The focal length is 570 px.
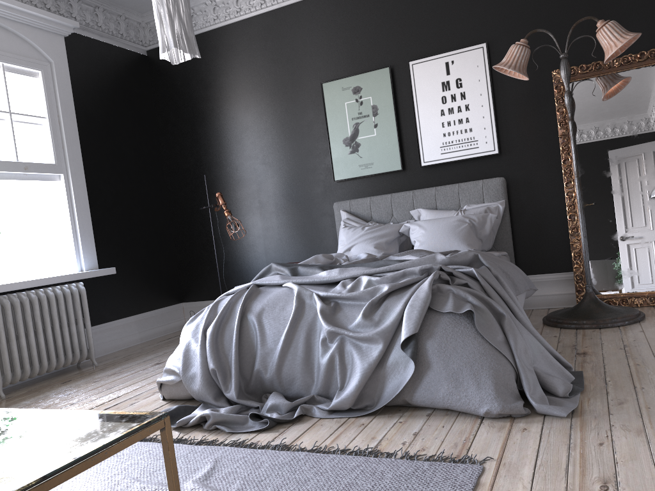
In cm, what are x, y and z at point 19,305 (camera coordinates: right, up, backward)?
(-259, -41, -478)

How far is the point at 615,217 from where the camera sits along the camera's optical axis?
499 cm

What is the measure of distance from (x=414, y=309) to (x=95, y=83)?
4.95 metres

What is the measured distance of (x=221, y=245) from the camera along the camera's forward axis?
272 inches

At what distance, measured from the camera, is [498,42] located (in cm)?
539

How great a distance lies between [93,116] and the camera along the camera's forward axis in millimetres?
6212

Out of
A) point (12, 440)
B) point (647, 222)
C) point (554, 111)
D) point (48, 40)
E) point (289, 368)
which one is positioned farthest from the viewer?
point (48, 40)

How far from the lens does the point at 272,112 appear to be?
21.2 feet

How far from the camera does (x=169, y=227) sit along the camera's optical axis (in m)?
7.18

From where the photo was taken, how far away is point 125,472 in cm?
266

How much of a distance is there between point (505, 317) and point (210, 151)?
187 inches

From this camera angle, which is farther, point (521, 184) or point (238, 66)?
point (238, 66)

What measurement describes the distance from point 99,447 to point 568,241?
4.87 m

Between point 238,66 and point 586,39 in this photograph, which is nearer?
point 586,39

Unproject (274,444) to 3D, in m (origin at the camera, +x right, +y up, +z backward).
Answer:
(-0.26, -0.92, -2.80)

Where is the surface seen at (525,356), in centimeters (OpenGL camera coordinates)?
(102, -52, -293)

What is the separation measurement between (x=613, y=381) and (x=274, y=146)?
14.7 ft

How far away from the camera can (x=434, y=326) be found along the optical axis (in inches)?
119

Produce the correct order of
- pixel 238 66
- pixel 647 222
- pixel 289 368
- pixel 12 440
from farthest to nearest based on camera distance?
1. pixel 238 66
2. pixel 647 222
3. pixel 289 368
4. pixel 12 440

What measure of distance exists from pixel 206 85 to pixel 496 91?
337cm

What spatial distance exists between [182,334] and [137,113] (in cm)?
402

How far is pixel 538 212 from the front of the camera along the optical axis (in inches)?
212

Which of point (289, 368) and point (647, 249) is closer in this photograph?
point (289, 368)
